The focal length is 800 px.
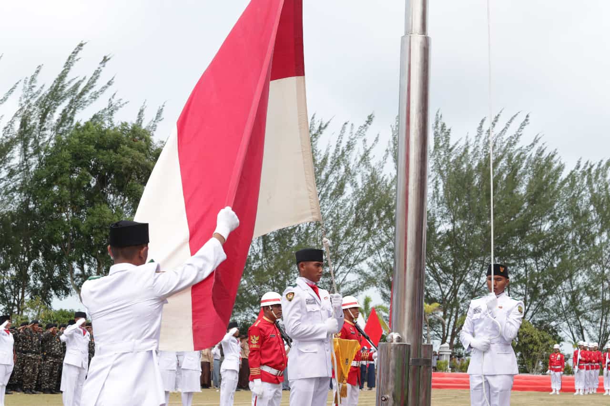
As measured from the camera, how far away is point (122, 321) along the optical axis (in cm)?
408

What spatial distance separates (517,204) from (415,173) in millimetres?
41763

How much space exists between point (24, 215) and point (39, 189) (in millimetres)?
1740

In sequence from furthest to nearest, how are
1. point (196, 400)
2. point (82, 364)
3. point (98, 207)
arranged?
point (98, 207) → point (196, 400) → point (82, 364)

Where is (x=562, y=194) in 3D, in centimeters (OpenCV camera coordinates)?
(1504, -50, 4644)

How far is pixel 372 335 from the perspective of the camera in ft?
50.0

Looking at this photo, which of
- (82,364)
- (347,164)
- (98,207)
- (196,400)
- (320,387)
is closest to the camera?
(320,387)

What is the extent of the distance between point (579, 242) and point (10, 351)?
1490 inches

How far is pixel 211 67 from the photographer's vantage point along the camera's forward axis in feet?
18.0

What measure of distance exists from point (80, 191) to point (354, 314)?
21.3 metres

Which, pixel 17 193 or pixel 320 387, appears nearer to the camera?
pixel 320 387

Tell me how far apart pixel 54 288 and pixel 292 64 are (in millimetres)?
29110

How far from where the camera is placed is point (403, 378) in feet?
13.8

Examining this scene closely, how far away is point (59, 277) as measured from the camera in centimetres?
3262

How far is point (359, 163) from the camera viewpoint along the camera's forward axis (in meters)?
44.0

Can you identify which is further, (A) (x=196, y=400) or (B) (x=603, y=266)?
(B) (x=603, y=266)

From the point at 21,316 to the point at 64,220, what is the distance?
15.1 ft

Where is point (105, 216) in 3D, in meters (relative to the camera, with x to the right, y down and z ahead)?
(-7.53, 0.52, 29.95)

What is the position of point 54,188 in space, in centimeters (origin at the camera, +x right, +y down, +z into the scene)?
(-989, -56, 3141)

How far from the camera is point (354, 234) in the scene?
4303cm

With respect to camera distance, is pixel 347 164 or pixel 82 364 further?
pixel 347 164

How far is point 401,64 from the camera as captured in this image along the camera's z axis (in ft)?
14.6

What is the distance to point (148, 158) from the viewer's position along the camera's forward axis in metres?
32.0
